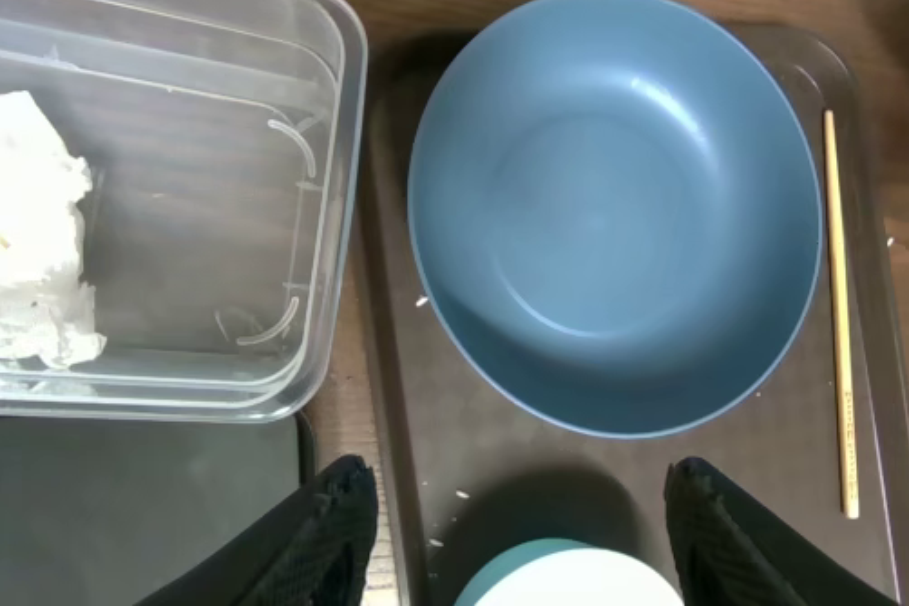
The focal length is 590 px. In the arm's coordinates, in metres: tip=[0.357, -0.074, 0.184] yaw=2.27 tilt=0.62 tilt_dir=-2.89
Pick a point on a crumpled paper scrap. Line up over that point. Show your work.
Crumpled paper scrap: at (17, 227)
Spot straight below the gripper: (397, 388)
Error right in the picture: about -0.142 m
Error up in the picture: about 0.062 m
Picture right, in the arm's axes = (cos(yaw), sin(yaw)) = (cos(2.27), sin(2.27)) = (-0.644, 0.765)
Picture up, in the arm's axes = (-sin(yaw), cos(yaw)) = (-0.765, -0.644)
Move = error right * picture right + error up * picture up = -0.142 * (-0.644, 0.765) + 0.062 * (-0.765, -0.644) = (0.044, -0.149) m
Goal = tip + move = (0.357, -0.074) + (0.044, -0.149) = (0.401, -0.223) m
Length of the move = sqrt(0.044^2 + (-0.149)^2) = 0.155 m
Already lined up (within 0.02 m)? 0.155 >= 0.02, so no
